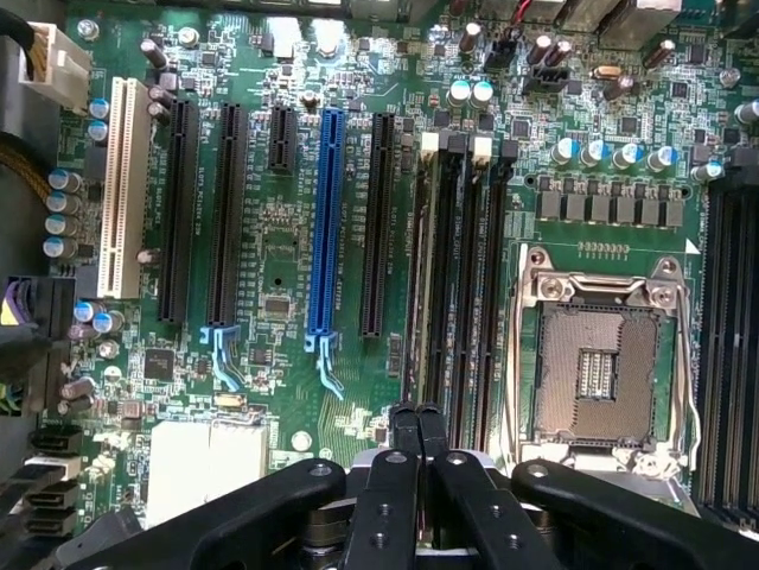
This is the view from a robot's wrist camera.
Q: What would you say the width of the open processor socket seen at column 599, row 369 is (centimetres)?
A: I'd say 7.6cm.
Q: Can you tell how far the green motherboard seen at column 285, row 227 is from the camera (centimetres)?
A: The green motherboard seen at column 285, row 227 sits about 19.5cm away.
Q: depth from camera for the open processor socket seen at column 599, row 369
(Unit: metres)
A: Somewhere near 0.194m.
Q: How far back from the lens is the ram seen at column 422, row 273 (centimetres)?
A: That's 19.3cm.
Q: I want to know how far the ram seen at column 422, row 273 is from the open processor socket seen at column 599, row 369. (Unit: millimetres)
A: That's roughly 84mm.
